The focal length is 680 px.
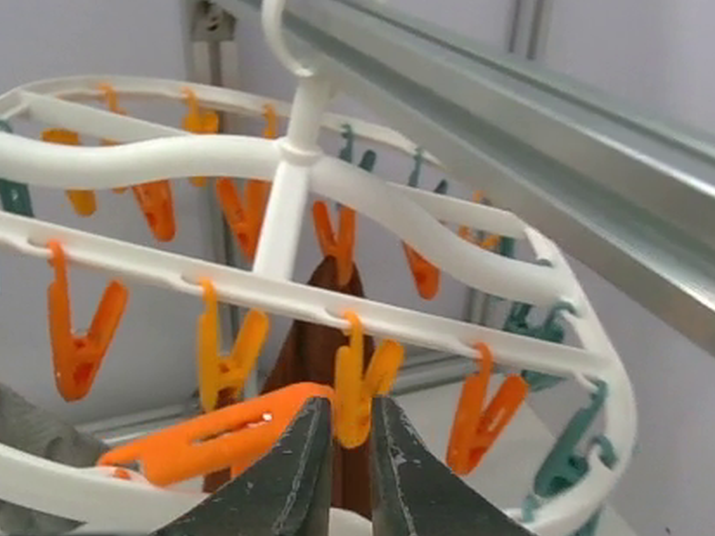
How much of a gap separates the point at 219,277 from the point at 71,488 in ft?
0.382

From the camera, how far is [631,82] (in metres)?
0.585

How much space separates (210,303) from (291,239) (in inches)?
2.11

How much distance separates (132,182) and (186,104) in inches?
7.44

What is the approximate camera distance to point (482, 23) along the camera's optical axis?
2.213 feet

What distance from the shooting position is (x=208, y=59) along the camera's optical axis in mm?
555

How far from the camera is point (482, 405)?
30.6 cm

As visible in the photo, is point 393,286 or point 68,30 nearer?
point 68,30

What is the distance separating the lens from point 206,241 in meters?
0.671

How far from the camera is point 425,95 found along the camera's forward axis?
22.7 cm

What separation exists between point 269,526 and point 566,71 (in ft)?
2.151

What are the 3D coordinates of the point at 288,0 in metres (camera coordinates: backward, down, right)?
(-0.292, -0.111, -0.029)

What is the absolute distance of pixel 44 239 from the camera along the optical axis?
0.269 meters

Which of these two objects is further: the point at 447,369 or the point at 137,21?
the point at 447,369

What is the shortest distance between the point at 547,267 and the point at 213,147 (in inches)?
7.57

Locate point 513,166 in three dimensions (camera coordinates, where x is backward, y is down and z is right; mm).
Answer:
(-184, -27, 42)

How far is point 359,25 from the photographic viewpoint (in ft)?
0.831

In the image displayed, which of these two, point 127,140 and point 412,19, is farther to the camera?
point 127,140

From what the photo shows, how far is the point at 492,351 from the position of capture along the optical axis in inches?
11.61

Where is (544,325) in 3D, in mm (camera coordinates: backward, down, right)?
(-361, 31, 100)

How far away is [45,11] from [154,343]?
33.4 centimetres

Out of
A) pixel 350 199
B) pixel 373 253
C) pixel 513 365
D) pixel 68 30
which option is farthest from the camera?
pixel 373 253

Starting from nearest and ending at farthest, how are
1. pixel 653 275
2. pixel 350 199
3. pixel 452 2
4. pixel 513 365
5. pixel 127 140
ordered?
1. pixel 653 275
2. pixel 513 365
3. pixel 350 199
4. pixel 127 140
5. pixel 452 2
